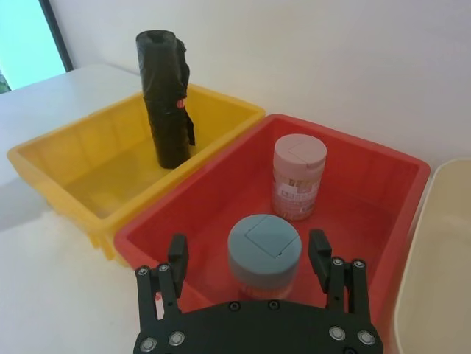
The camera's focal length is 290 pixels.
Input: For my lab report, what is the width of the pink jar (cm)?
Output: Approx. 4.4cm.
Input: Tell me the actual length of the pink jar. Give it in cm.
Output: Approx. 9.0cm.
